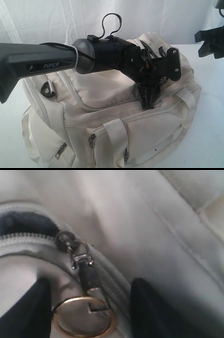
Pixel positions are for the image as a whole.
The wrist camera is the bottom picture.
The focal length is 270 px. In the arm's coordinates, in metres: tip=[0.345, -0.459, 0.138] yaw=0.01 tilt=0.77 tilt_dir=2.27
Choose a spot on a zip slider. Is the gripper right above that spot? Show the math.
Zip slider: at (68, 244)
Where the gripper would land: (90, 297)
Offset right in the image ≈ -0.002 m
Offset up in the image ≈ 0.023 m
Image right, in the arm's axes = (cos(yaw), sin(yaw)) = (cos(0.01), sin(0.01)) = (1.000, 0.010)
Image up, in the arm's axes = (-sin(yaw), cos(yaw)) = (-0.010, 1.000)
Move = offset right * image right + offset up * image up = -0.002 * (1.000, 0.010) + 0.023 * (-0.010, 1.000) = (-0.002, 0.023) m
New position = tip + move = (0.345, -0.459) + (-0.002, 0.023) = (0.343, -0.436) m
Distance to move = sqrt((-0.002)^2 + 0.023^2) = 0.023 m
Lined up (within 0.02 m)? 0.023 >= 0.02, so no
